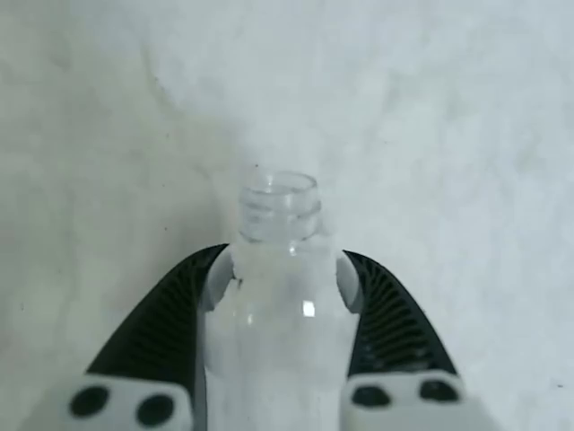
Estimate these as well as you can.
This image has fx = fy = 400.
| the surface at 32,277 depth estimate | 14 cm. |
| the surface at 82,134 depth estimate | 14 cm. |
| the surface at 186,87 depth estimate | 14 cm. |
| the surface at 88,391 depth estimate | 8 cm. |
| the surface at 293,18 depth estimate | 14 cm. |
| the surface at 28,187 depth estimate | 14 cm. |
